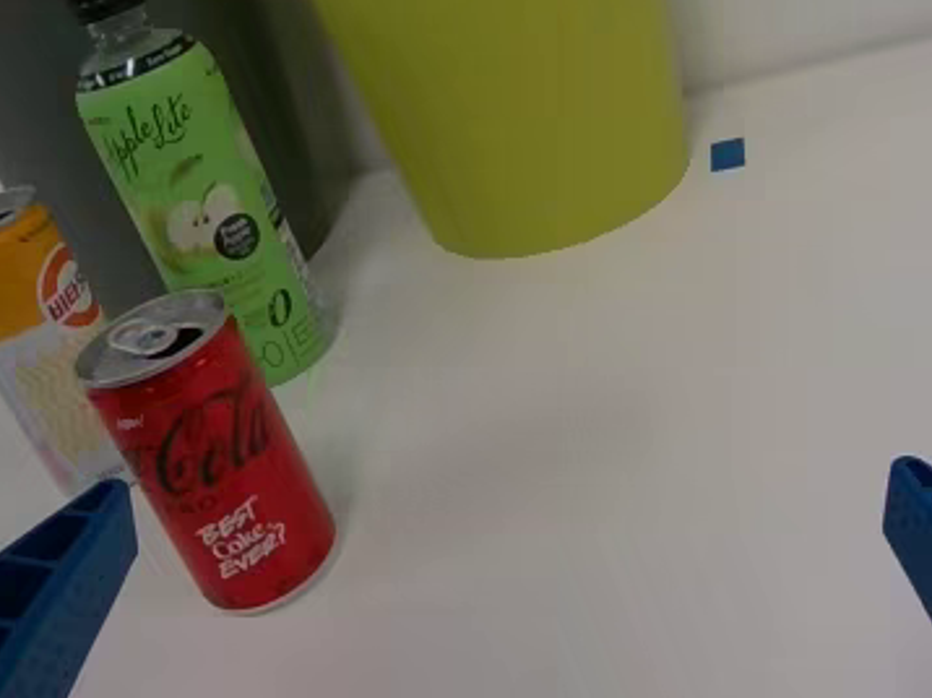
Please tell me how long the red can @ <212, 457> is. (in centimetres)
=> approximately 11.2 cm
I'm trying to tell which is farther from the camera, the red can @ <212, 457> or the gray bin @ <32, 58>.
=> the gray bin
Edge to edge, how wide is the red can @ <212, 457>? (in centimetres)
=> approximately 5.0 cm
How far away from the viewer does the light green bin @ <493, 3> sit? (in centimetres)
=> approximately 46.8 cm
